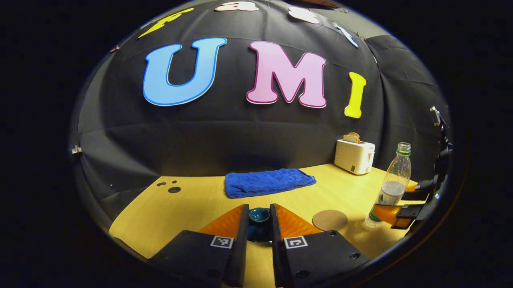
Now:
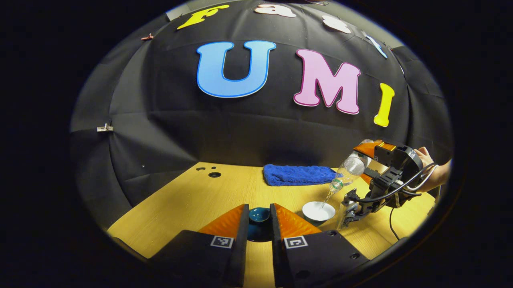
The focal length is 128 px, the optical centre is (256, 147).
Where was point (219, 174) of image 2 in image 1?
[179, 189]
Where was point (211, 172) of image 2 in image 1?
[171, 187]
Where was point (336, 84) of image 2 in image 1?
[297, 76]
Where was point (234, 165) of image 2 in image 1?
[196, 176]
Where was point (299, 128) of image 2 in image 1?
[256, 130]
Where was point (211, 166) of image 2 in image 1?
[172, 180]
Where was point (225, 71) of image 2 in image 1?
[170, 76]
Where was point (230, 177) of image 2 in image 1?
[190, 191]
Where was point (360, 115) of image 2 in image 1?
[328, 108]
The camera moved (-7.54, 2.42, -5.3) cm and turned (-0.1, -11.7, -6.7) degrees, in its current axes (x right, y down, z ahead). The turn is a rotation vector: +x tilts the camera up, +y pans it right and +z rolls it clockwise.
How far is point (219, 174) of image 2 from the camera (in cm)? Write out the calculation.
Match in image 1: (179, 189)
Lens distortion: too large to triangulate
Estimated depth ≈ 52.7 cm
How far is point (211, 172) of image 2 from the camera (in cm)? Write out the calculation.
Match in image 1: (171, 187)
Lens distortion: too large to triangulate
Estimated depth ≈ 53.7 cm
